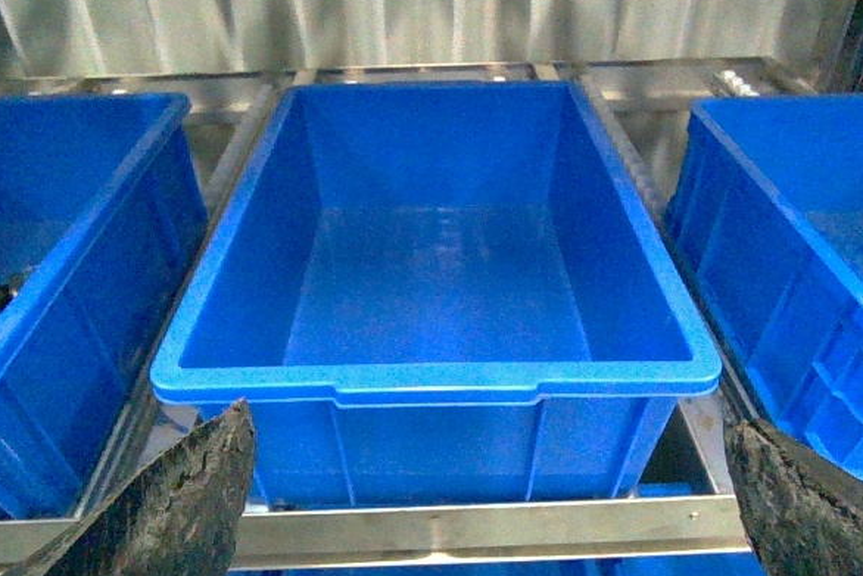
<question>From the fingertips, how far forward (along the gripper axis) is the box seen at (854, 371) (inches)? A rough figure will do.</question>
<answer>10</answer>
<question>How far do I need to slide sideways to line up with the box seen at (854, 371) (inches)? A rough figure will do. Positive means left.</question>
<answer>-11</answer>
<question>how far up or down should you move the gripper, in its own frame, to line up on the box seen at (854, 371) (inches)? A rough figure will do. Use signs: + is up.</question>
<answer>-7</answer>
